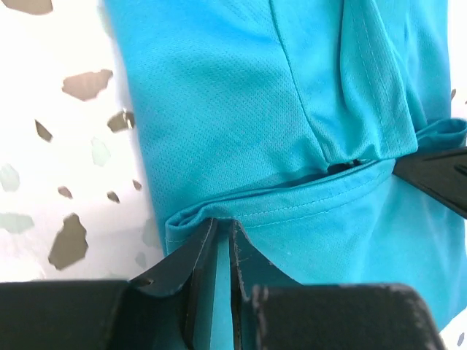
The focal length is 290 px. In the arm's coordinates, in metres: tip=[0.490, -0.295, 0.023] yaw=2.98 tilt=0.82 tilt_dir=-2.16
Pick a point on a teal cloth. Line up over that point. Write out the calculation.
Teal cloth: pixel (258, 94)
Going straight down, the gripper lands at: (221, 223)
Error right in the picture ≈ 0.019 m
Error up in the picture ≈ 0.067 m
Picture right, in the arm's axes = (cos(yaw), sin(yaw)) = (cos(2.98), sin(2.98)) = (-0.987, 0.161)
Picture up, in the arm's axes = (-sin(yaw), cos(yaw)) = (-0.161, -0.987)
Move = error right × picture right + error up × picture up = 0.019 × (-0.987, 0.161) + 0.067 × (-0.161, -0.987) = (-0.030, -0.063) m
Goal = tip + move = (0.490, -0.295) + (-0.030, -0.063) = (0.460, -0.358) m
Distance to move = √((-0.030)² + (-0.063)²) = 0.070 m
Lined up already (within 0.02 m)? 0.070 ≥ 0.02, so no
